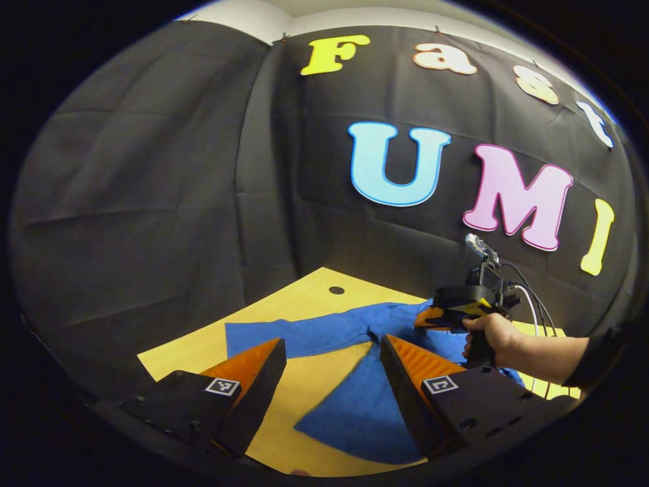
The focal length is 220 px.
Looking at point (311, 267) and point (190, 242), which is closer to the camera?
point (190, 242)

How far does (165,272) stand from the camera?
632mm

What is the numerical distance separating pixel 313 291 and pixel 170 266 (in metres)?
0.54

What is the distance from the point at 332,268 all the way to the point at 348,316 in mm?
345

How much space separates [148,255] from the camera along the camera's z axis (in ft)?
1.88

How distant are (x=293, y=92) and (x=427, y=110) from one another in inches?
21.61

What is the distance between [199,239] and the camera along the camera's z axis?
72.6cm

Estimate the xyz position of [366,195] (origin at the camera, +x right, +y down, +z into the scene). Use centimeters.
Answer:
(13.8, -18.1, 69.3)

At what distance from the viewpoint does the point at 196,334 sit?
0.41 m

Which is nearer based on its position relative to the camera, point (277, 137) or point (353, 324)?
point (353, 324)

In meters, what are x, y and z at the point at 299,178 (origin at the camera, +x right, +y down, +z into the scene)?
(-0.100, -0.290, 0.806)

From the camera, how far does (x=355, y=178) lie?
691mm

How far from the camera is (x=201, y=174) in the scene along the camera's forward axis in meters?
0.67

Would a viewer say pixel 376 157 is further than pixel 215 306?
No

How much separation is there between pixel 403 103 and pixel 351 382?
33.51 inches

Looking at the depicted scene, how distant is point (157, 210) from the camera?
0.57m

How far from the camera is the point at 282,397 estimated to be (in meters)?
0.26

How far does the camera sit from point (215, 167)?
701 millimetres

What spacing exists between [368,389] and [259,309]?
377 millimetres

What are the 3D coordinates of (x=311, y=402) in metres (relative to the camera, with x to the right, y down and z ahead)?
(-0.024, 0.293, 0.260)

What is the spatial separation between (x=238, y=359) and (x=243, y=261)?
845 millimetres
